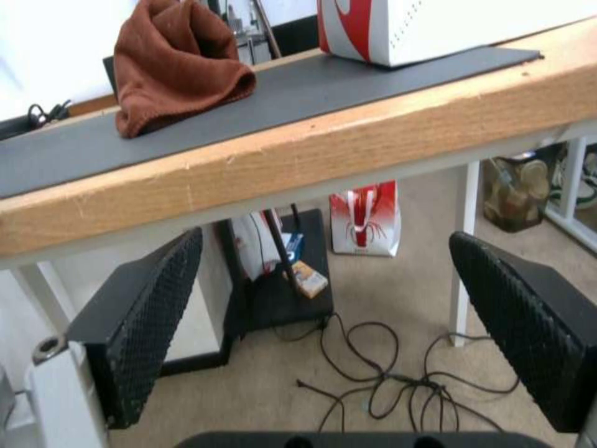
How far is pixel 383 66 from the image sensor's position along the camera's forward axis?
0.28 metres

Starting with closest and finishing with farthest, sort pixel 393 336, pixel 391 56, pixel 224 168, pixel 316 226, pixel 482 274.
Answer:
pixel 482 274
pixel 224 168
pixel 391 56
pixel 393 336
pixel 316 226

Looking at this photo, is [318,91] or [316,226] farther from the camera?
[316,226]

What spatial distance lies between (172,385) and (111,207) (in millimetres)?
1119

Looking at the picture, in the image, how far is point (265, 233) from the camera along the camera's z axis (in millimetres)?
1265

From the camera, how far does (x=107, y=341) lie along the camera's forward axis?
0.07 meters

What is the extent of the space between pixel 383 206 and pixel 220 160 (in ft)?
4.11

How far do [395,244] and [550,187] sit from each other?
698mm

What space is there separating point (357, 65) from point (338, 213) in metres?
1.13

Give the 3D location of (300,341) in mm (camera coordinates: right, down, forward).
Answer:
(-5, 326, 1153)

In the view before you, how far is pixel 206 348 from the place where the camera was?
1.14m

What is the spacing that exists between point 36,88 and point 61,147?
68.4 cm

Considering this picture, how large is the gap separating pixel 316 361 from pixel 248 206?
963 millimetres

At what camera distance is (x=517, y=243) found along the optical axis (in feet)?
4.34

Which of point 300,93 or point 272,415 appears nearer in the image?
point 300,93

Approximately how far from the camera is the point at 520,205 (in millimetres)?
1360

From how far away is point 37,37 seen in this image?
0.76m

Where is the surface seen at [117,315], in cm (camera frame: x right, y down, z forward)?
(-4.7, 1.7, 7.8)

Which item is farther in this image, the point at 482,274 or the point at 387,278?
the point at 387,278

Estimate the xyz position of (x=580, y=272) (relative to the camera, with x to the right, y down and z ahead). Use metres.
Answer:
(1.048, 0.127, 1.142)

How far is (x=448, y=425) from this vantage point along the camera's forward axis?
83.4cm

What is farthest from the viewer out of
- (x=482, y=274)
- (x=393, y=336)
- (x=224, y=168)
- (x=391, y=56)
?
(x=393, y=336)

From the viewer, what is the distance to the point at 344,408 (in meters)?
0.93
